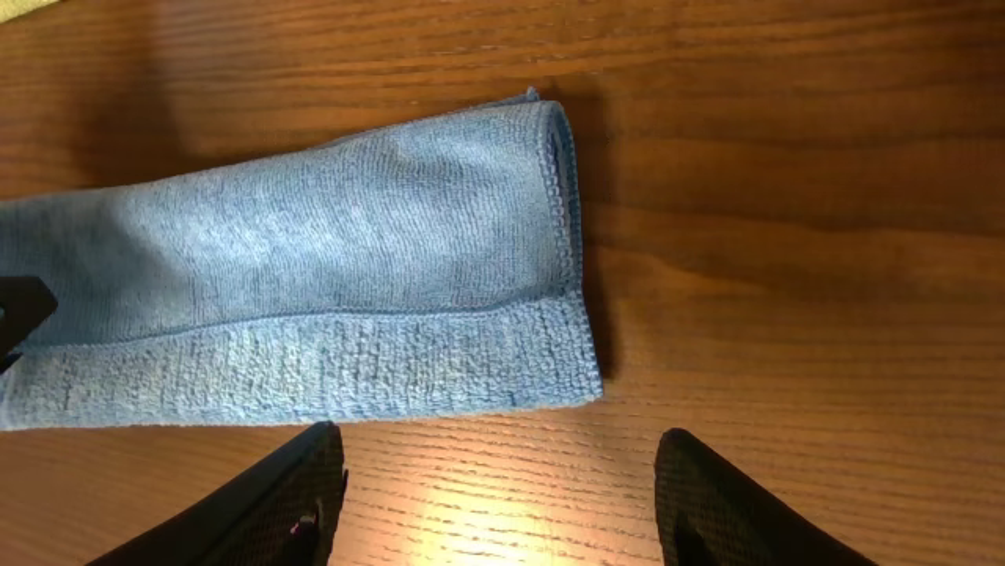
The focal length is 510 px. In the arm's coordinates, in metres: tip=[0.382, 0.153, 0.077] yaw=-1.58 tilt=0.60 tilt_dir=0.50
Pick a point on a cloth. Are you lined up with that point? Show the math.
Cloth: at (336, 282)
Going straight down, the gripper lands at: (571, 408)
Error right in the image ≈ -0.085 m
Error up in the image ≈ 0.042 m
Image right, in the arm's axes = (cos(yaw), sin(yaw)) = (cos(-1.58), sin(-1.58)) = (-0.009, -1.000)
Image up, in the arm's axes = (-sin(yaw), cos(yaw)) = (1.000, -0.009)
Move = error right × image right + error up × image up = -0.085 × (-0.009, -1.000) + 0.042 × (1.000, -0.009) = (0.043, 0.085) m
Target = tip + move = (0.382, 0.153) + (0.043, 0.085) = (0.425, 0.238) m
Length of the move = √(0.043² + 0.085²) = 0.095 m
Lined up (within 0.02 m)? 0.095 ≥ 0.02, so no
